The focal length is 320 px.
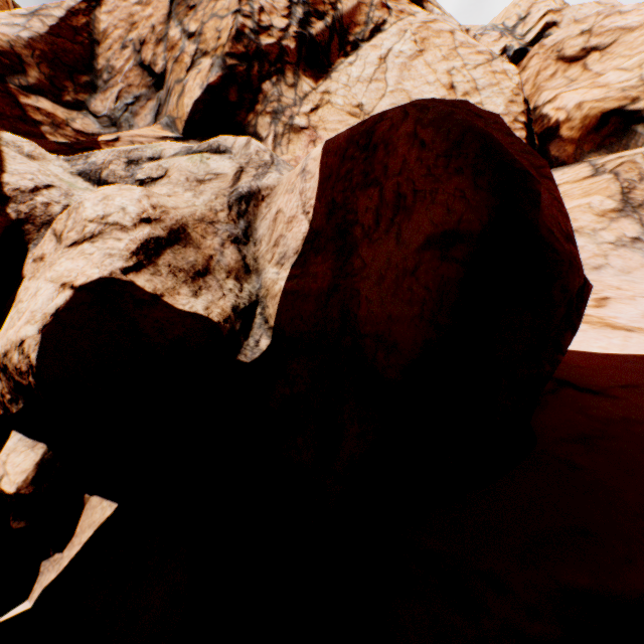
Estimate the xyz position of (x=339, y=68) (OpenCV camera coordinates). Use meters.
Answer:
(0.86, -12.34, 15.70)

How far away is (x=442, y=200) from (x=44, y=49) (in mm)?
22850

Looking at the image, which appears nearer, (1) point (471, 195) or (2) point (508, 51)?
(1) point (471, 195)

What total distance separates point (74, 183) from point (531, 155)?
8955mm

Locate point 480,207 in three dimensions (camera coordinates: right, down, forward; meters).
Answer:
(1.12, -0.81, 2.27)

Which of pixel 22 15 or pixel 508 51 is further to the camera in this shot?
pixel 508 51

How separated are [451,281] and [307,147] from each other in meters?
13.0

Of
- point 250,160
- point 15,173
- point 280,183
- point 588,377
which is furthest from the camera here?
point 15,173

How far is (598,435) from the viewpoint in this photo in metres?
3.20

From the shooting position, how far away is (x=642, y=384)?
3.75 metres

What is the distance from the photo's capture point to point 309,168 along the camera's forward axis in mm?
4395

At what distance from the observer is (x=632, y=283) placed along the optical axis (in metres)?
7.09

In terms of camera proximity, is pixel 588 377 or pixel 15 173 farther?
pixel 15 173

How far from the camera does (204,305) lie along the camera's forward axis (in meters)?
4.23

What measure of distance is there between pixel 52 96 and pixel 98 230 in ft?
59.4

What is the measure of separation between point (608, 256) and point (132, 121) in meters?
20.5

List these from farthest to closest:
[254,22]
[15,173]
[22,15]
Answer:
1. [22,15]
2. [254,22]
3. [15,173]

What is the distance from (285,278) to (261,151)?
304cm

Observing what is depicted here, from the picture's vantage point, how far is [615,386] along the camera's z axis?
3.79 m

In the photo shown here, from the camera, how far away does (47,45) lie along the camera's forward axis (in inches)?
616

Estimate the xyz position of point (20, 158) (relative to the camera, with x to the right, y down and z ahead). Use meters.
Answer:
(-6.66, -3.61, 7.11)

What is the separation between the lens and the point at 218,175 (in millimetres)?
5609

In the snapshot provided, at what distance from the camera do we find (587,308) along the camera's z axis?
571cm
